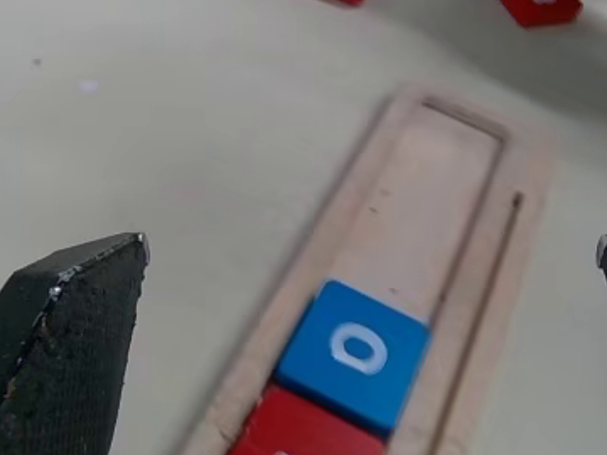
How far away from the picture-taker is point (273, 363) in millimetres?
162

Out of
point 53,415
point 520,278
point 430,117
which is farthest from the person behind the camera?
point 430,117

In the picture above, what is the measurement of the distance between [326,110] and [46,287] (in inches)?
6.22

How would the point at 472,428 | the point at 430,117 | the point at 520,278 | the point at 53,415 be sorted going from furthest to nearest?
the point at 430,117, the point at 520,278, the point at 472,428, the point at 53,415

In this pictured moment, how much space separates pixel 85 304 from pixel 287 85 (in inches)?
6.20

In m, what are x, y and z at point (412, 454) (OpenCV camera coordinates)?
(0.026, 0.053, 0.157)

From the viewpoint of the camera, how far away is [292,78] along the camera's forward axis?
0.227 m

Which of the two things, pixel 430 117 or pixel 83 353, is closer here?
pixel 83 353

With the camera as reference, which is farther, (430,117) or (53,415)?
(430,117)

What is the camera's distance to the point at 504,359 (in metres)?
0.178

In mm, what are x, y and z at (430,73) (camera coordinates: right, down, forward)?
(47, -57, 242)

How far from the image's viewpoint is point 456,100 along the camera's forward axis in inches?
9.13

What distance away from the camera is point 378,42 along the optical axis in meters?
0.246

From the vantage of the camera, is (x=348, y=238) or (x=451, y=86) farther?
(x=451, y=86)

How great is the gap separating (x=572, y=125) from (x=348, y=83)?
0.083 metres

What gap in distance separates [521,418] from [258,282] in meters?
0.076

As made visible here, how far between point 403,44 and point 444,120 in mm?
41

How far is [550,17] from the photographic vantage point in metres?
0.267

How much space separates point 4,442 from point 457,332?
13.4 centimetres

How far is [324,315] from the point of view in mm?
168

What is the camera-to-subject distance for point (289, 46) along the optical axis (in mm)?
237

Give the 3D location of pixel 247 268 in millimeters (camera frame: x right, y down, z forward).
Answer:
(-15, 11, 181)

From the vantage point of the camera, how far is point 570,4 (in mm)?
270
